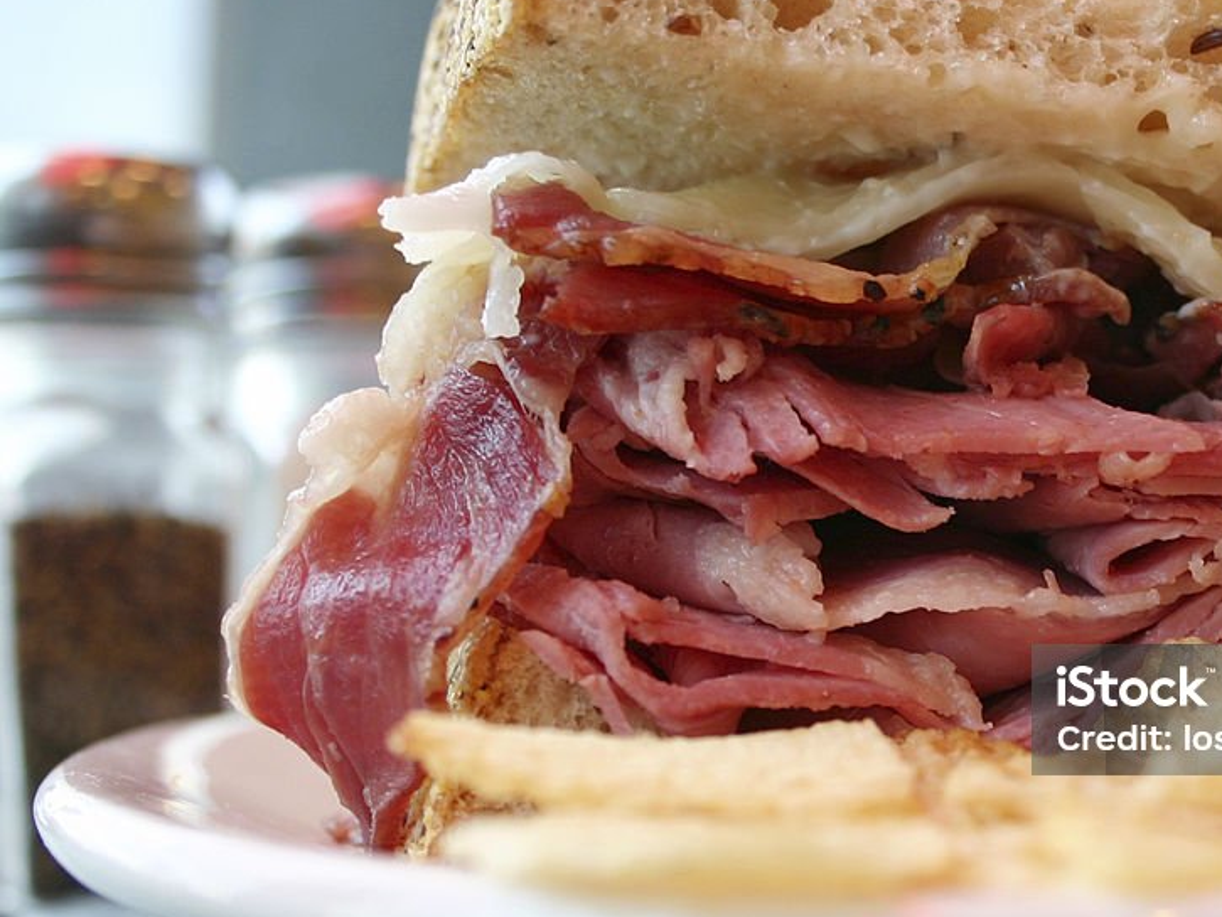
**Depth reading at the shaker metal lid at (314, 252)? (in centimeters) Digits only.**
42

